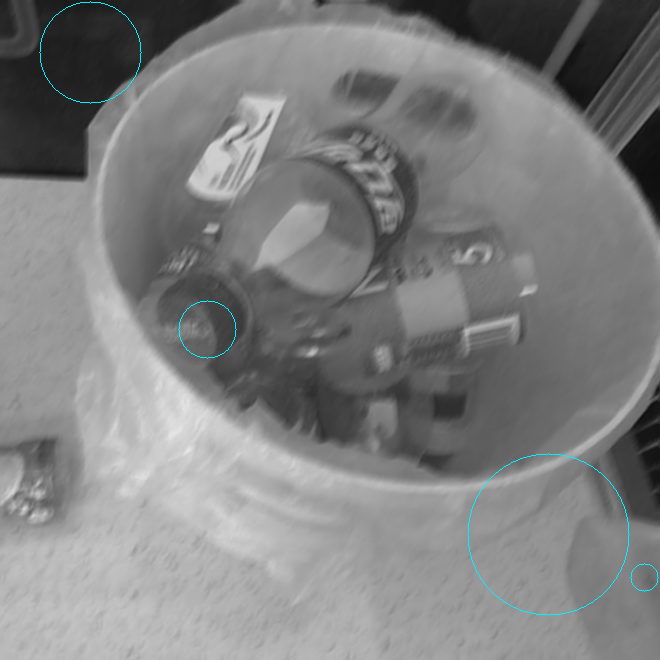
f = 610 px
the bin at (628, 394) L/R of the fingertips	right
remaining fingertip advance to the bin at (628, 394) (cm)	13.5
